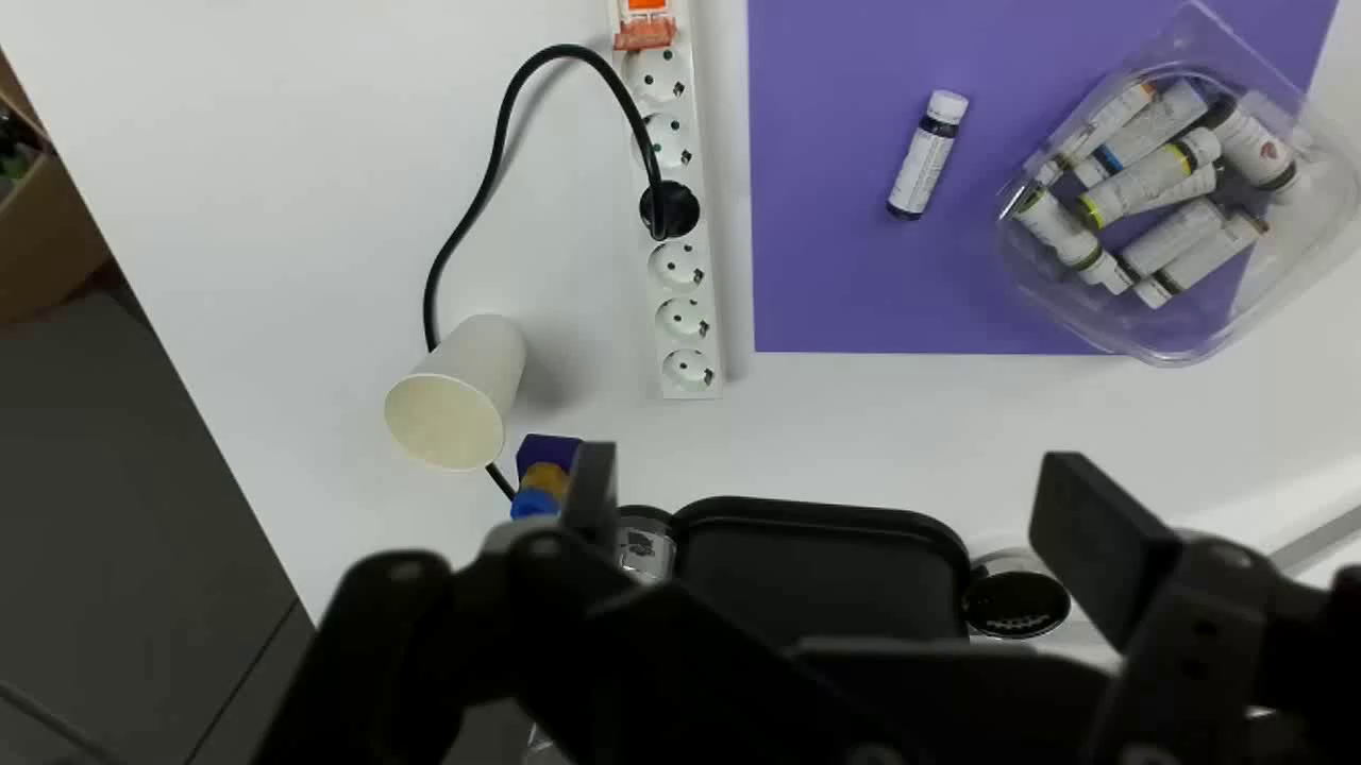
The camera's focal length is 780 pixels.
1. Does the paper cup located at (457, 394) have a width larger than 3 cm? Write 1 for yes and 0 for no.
1
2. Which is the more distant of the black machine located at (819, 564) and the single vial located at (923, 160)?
The black machine is the farther one.
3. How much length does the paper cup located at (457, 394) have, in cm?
12.0 cm end to end.
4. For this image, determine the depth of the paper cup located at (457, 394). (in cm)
I'd say 54.2 cm.
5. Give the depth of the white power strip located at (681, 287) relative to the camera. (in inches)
Its depth is about 21.6 in.
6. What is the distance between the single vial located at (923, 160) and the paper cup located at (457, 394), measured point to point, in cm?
Looks like 34.4 cm.
